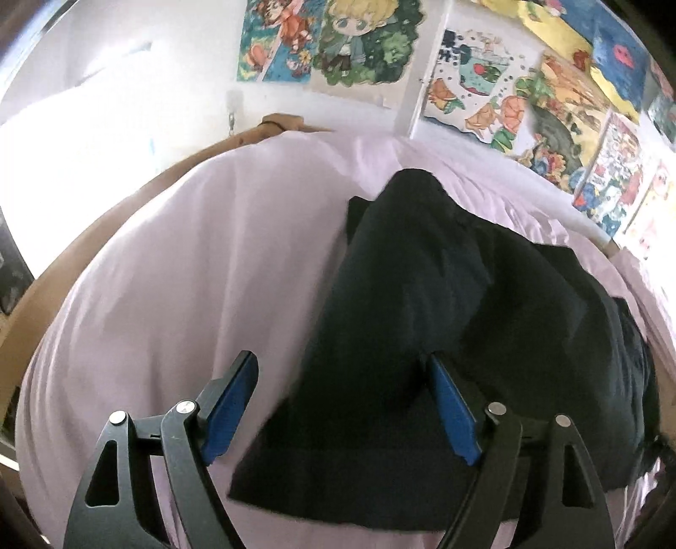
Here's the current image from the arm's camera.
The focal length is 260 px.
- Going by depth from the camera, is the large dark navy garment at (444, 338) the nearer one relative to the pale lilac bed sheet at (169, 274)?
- yes
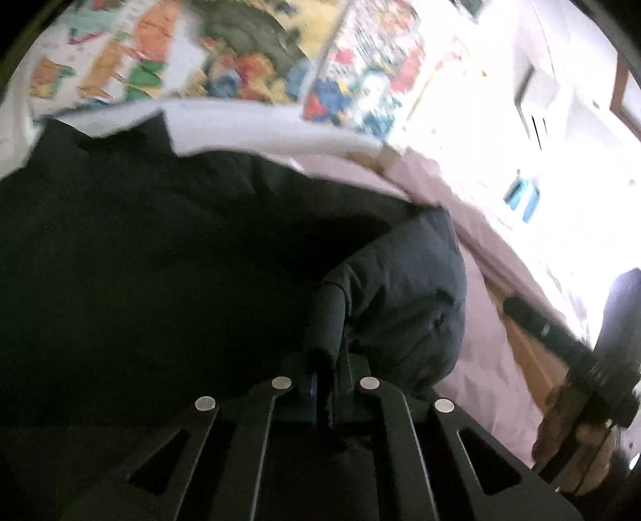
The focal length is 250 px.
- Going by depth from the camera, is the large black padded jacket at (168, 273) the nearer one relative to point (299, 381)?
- no
